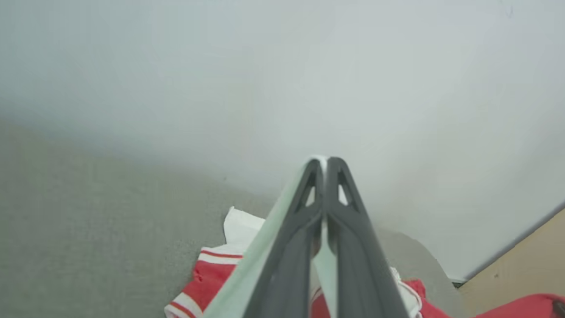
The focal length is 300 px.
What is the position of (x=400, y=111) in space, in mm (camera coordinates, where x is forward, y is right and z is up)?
(621, 258, 105)

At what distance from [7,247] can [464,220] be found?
110.9cm

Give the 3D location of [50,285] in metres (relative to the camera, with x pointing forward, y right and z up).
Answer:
(0.267, -0.196, -0.108)

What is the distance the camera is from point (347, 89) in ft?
1.84

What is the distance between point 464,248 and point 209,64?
3.700 feet

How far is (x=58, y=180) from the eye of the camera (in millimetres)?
349

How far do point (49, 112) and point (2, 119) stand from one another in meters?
0.05

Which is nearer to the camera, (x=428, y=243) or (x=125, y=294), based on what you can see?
(x=125, y=294)

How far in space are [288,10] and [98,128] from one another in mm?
347

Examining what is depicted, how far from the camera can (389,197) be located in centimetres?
77.3

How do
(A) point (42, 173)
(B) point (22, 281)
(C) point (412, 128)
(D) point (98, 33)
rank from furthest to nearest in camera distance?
(C) point (412, 128), (D) point (98, 33), (A) point (42, 173), (B) point (22, 281)

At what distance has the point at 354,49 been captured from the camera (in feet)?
1.70

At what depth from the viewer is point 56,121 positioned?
0.47 meters

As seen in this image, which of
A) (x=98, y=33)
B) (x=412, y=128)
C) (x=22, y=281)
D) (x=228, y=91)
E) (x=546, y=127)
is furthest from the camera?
(x=546, y=127)

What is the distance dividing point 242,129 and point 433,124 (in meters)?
0.45

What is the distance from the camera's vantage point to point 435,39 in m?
0.54

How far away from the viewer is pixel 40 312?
0.809ft

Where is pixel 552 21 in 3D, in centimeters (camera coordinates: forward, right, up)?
(56.8, 59.7, 30.9)

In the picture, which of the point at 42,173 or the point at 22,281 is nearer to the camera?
the point at 22,281

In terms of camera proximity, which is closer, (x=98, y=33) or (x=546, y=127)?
(x=98, y=33)

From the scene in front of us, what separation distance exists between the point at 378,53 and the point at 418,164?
1.109 ft

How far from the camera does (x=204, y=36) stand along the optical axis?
1.495 ft

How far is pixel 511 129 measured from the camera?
0.74 metres
